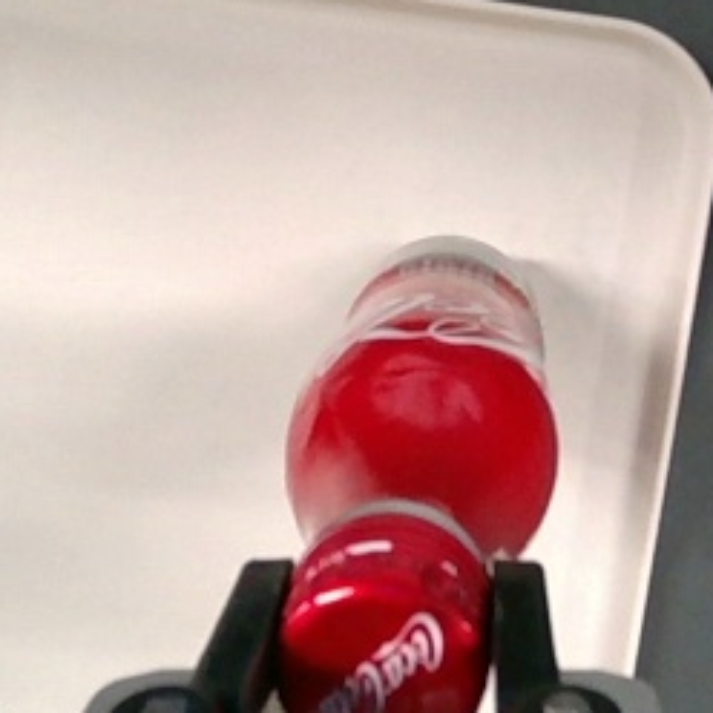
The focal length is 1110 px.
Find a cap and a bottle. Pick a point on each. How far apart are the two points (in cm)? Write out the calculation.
Cap: at (386, 616), depth ≈ 13.0 cm
Bottle: at (424, 421), depth ≈ 18.5 cm
Gap in the image plane ≈ 1.4 cm
Depth gap = 18.5 - 13.0 = 5.5 cm
Total distance = sqrt(gap in the image plane^2 + depth gap^2) = sqrt(1.4^2 + 5.5^2) = 5.7 cm
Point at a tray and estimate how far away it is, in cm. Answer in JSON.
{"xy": [84, 191], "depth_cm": 35.2}
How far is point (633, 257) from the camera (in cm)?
33.9
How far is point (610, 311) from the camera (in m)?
0.34
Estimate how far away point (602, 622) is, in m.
0.34
